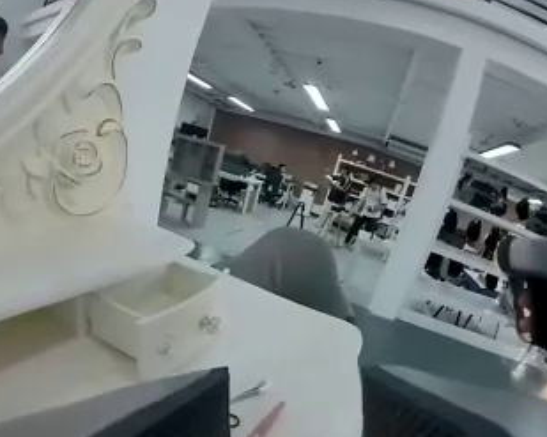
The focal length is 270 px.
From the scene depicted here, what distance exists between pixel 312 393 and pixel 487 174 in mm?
2762

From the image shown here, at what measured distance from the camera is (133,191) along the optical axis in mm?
465

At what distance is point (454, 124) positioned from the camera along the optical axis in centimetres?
183.5

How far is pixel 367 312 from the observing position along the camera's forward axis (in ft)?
7.990

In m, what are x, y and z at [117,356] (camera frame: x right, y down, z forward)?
(-0.179, 0.153, 0.259)

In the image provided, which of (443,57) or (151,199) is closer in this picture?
(151,199)

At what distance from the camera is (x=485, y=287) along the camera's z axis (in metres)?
2.546

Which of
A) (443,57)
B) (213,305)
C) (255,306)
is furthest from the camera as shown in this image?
(443,57)

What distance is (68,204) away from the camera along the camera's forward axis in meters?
0.308

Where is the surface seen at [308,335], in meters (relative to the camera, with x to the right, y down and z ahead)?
(0.055, 0.187, 0.397)

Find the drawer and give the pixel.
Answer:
[156,312]

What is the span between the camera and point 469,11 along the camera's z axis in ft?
5.057

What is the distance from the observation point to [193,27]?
46.2cm

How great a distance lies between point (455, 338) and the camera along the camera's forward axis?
2.284 m

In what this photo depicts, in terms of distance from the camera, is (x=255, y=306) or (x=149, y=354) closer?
(x=149, y=354)

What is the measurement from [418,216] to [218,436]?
7.663ft

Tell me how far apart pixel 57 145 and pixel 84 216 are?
0.353 ft

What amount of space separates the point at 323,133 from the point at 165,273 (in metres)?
4.615
